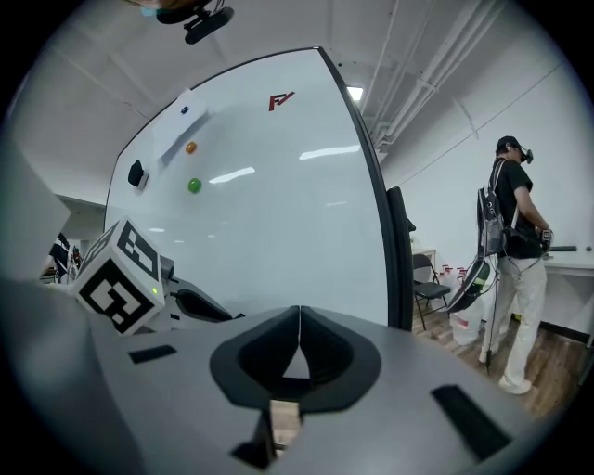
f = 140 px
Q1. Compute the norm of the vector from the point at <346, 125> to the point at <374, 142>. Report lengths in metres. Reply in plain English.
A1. Straight-line distance, the point at <346, 125> to the point at <374, 142>: 3.258 metres.

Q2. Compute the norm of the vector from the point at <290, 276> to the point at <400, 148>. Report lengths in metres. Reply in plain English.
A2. Straight-line distance, the point at <290, 276> to the point at <400, 148>: 3.680 metres.

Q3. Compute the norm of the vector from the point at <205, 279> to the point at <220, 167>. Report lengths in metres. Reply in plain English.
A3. Straight-line distance, the point at <205, 279> to the point at <220, 167>: 0.224 metres.

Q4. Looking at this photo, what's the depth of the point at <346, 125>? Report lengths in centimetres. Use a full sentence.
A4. Measured from the camera, the point at <346, 125> is 21.4 centimetres away.

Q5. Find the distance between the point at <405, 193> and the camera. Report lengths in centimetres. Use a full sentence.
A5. From the viewpoint of this photo, the point at <405, 193> is 258.1 centimetres away.

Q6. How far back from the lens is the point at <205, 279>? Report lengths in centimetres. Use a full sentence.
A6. The range from the camera to the point at <205, 279> is 23.4 centimetres.

